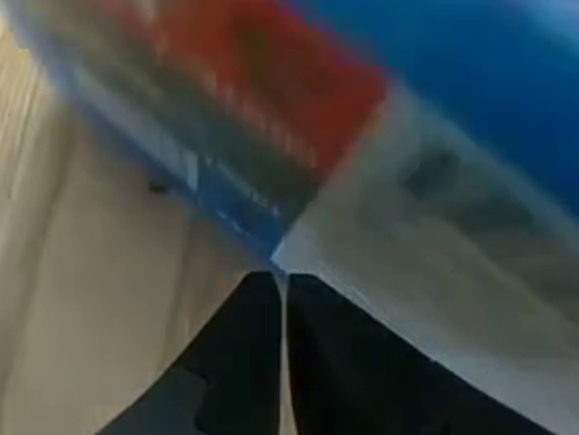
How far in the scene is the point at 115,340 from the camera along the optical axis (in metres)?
0.176

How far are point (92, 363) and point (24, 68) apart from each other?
0.297 feet

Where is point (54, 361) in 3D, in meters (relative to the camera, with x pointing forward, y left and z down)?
(0.170, 0.060, 0.036)

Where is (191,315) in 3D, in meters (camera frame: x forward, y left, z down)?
(0.183, 0.027, 0.026)

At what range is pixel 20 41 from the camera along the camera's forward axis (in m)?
0.200

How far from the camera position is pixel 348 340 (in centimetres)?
8.2

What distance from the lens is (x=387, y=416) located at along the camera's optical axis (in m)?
0.065

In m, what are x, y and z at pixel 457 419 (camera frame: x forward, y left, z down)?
(0.065, -0.015, 0.018)

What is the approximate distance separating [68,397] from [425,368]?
4.69 inches

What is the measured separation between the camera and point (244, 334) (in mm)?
82

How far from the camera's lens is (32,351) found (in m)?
0.170

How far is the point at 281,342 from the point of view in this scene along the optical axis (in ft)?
0.278

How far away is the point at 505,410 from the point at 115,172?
14.8 cm

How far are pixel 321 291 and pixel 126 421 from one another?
41 millimetres

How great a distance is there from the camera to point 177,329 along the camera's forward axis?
0.181 metres

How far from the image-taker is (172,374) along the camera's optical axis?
0.071 m
